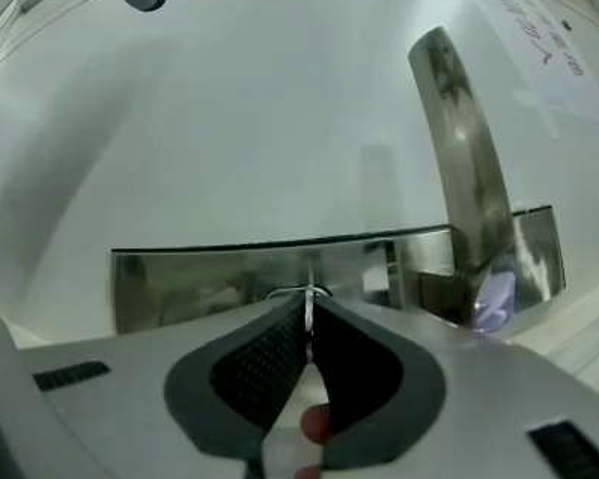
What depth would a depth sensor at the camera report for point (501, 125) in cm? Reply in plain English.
The camera is 13.7 centimetres from point (501, 125).
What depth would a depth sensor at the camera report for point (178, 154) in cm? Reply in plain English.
The camera is 14.7 centimetres from point (178, 154).
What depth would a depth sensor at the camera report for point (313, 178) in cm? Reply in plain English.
The camera is 14.2 centimetres from point (313, 178).
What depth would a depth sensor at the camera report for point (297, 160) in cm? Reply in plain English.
The camera is 14.3 centimetres from point (297, 160).
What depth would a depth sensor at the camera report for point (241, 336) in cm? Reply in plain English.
The camera is 7.7 centimetres from point (241, 336).
